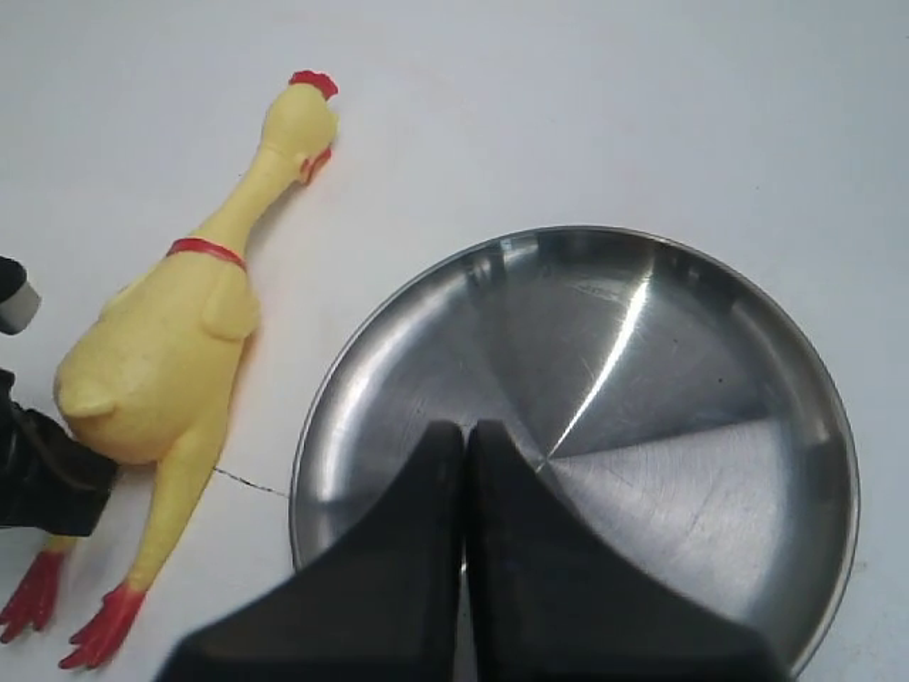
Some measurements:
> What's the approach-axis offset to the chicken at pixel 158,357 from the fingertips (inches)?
about 9.2 in
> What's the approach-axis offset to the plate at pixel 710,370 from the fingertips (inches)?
about 8.2 in
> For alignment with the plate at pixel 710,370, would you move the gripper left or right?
right
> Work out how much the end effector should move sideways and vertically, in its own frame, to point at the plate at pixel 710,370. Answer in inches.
5.0 in to the right, 2.8 in down
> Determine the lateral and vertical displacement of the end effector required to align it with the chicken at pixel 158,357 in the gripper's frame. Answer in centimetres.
15.1 cm to the left, 7.4 cm down
